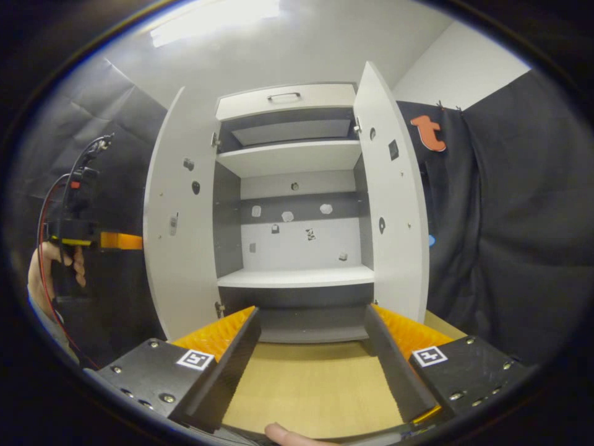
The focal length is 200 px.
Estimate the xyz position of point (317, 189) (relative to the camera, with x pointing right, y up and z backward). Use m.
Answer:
(0.088, 0.166, -0.859)

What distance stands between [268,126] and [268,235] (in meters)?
0.524

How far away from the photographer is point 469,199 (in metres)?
0.779

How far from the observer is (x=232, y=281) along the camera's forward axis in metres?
0.580

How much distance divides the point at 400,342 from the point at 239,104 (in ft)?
2.667

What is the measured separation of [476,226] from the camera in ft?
2.457

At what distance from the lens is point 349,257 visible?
82.6cm

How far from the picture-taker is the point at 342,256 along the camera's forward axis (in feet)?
2.726

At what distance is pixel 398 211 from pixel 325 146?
37.2 centimetres

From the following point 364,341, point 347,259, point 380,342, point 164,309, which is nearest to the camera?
point 380,342

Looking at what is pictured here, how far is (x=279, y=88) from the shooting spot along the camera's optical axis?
1.938ft

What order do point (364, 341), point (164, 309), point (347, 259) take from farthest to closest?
point (347, 259) > point (364, 341) > point (164, 309)

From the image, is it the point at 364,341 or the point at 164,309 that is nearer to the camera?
the point at 164,309

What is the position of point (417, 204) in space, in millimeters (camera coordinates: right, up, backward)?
(184, 33, -262)

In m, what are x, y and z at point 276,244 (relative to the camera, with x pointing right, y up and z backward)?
(-0.091, -0.108, -0.855)

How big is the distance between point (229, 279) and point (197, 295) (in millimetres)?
154

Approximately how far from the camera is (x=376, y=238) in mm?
492

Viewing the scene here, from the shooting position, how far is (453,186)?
2.709 feet

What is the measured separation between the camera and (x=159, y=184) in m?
0.361

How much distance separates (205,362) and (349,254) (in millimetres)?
816

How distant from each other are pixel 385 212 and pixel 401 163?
143mm

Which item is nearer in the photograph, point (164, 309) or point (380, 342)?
point (380, 342)

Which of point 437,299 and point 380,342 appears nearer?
point 380,342
